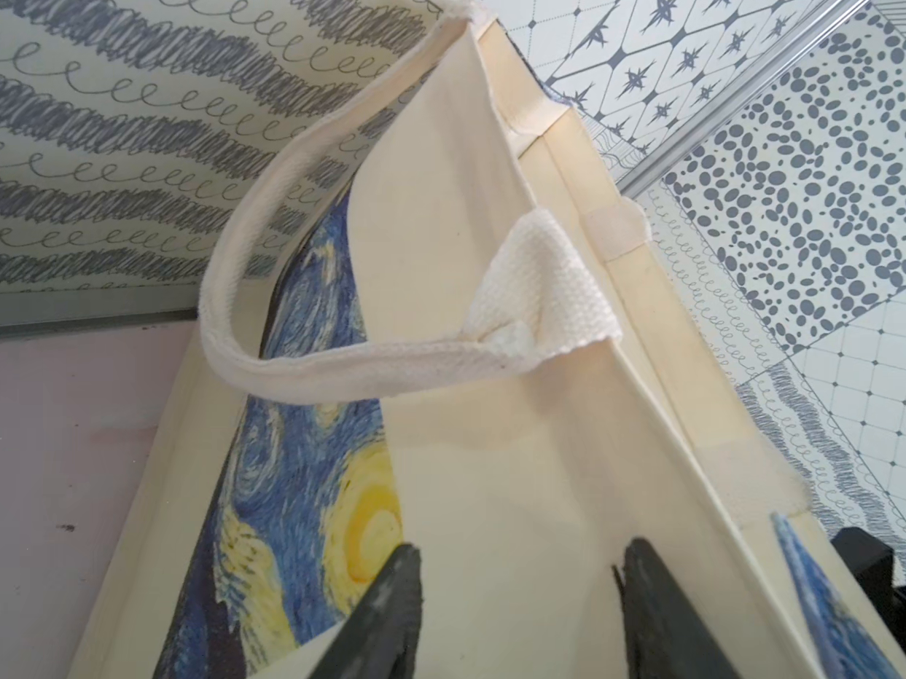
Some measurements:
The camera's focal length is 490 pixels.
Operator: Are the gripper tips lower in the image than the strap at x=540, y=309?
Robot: yes
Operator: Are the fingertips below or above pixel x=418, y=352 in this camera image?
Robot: below
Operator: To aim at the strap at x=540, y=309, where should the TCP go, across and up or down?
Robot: 0.4 centimeters to the right / 3.5 centimeters up
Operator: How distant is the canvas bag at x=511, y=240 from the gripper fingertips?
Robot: 6.5 centimeters
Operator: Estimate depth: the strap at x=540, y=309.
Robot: 11.0 centimeters
